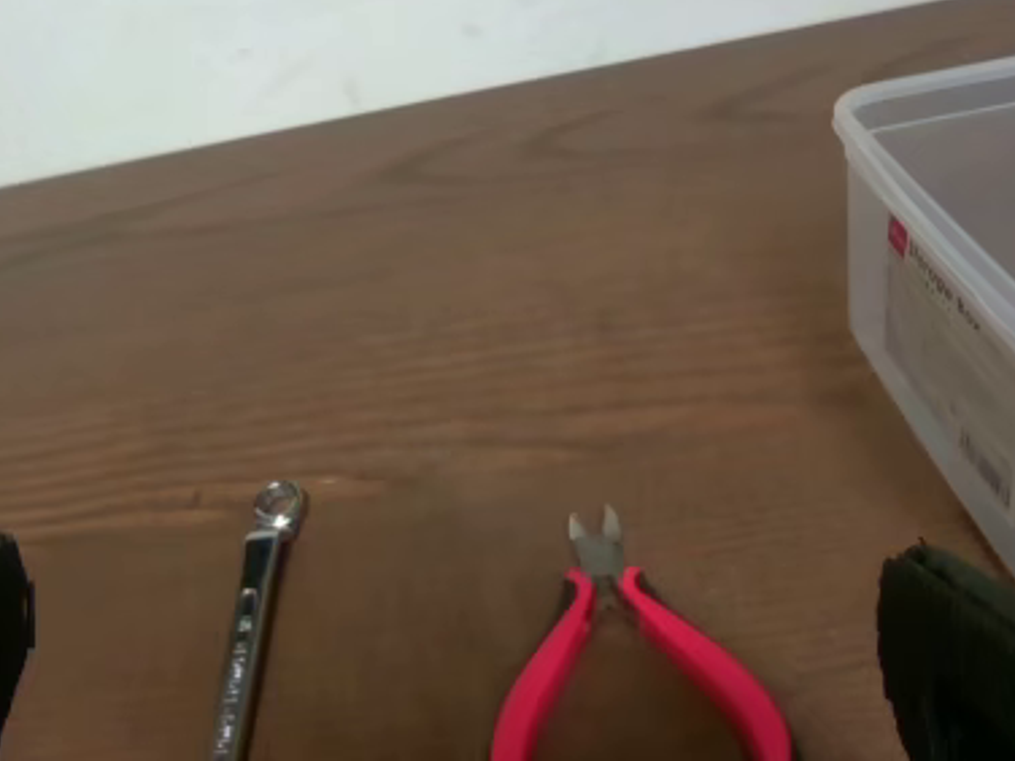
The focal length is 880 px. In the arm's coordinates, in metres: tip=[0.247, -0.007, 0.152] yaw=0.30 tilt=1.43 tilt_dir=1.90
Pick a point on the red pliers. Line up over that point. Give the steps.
Red pliers: at (603, 576)
Where the gripper would land: below the picture
Error right in the picture ≈ 0.019 m
Error up in the picture ≈ 0.119 m
Picture right, in the arm's axes = (cos(yaw), sin(yaw)) = (cos(0.30), sin(0.30)) = (0.955, 0.296)
Picture up, in the arm's axes = (-sin(yaw), cos(yaw)) = (-0.296, 0.955)
Move = error right × picture right + error up × picture up = 0.019 × (0.955, 0.296) + 0.119 × (-0.296, 0.955) = (-0.017, 0.119) m
Goal = tip + move = (0.247, -0.007) + (-0.017, 0.119) = (0.230, 0.112) m
Length of the move = √((-0.017)² + 0.119²) = 0.120 m
Lined up before the move (within 0.02 m)? 0.120 ≥ 0.02, so no
